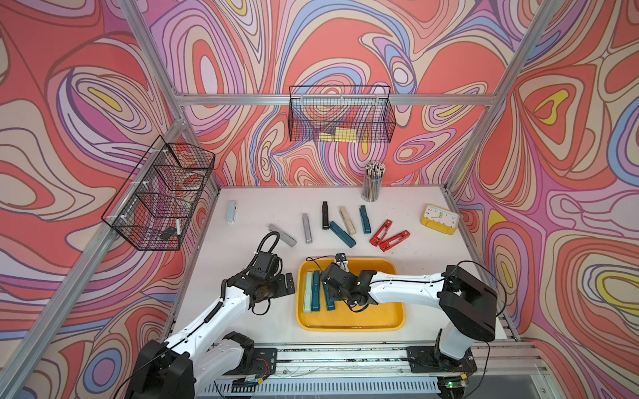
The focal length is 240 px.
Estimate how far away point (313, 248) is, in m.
1.03
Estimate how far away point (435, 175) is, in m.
1.24
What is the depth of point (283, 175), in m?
1.22
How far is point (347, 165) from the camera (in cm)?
118.6
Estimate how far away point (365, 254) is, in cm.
99.9
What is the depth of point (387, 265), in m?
0.88
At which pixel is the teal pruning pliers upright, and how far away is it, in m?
(366, 228), 1.036 m
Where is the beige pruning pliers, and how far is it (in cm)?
(351, 228), 103.6 cm
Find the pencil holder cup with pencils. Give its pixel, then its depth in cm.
(372, 188), 111.2 cm
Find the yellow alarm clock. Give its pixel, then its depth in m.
(435, 217), 1.080 m
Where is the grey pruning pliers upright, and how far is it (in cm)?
(306, 225), 105.1 cm
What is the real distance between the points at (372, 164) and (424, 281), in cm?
65.1
